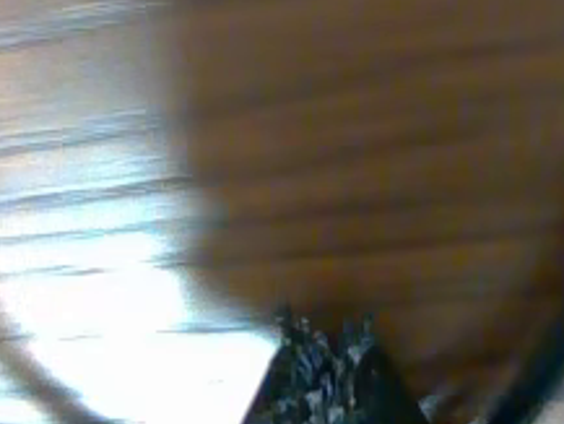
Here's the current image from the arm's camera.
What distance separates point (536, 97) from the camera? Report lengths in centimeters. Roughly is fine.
8 cm
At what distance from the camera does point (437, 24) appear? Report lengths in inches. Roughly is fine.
3 in
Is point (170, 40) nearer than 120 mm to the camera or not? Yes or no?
yes
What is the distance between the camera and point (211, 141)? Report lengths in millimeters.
90 mm
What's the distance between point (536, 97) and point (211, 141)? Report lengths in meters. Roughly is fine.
0.03 m
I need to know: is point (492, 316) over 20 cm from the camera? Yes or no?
no
